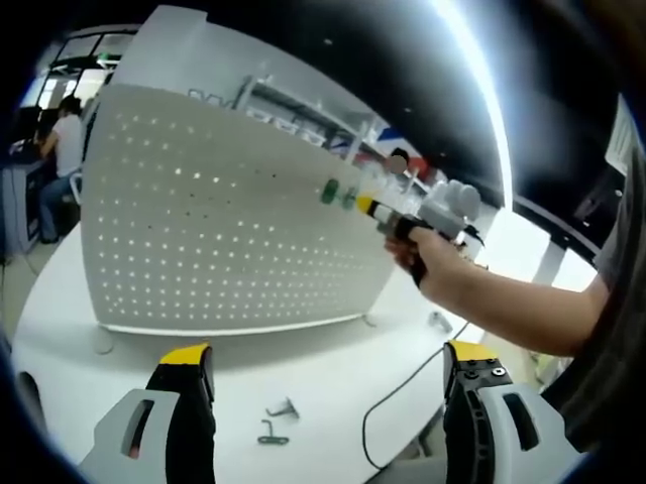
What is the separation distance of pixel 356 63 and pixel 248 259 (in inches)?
117.82

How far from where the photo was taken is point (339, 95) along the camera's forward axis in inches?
103.30

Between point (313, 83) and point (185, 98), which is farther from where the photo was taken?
point (313, 83)

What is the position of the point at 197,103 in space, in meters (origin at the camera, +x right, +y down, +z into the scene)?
(-0.148, -0.165, 0.173)

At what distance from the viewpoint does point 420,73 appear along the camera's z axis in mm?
1805

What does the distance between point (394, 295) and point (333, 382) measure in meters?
0.623

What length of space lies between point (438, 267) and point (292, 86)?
299.9cm

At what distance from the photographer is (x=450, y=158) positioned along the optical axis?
3.529 m

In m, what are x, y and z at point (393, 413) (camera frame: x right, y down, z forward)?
(0.135, 0.336, 0.318)

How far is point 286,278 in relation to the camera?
0.388 meters

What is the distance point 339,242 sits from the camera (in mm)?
423

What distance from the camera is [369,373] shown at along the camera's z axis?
0.419 m

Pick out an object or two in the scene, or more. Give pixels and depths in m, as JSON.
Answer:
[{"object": "white counter", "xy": [333, 379], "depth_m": 0.371}]

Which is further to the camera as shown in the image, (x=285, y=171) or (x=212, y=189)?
(x=285, y=171)

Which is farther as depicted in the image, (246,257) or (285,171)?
(246,257)

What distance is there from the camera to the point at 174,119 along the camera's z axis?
6.55 inches

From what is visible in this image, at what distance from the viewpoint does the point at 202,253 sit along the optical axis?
270 millimetres

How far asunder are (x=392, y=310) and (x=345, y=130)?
8.164 ft
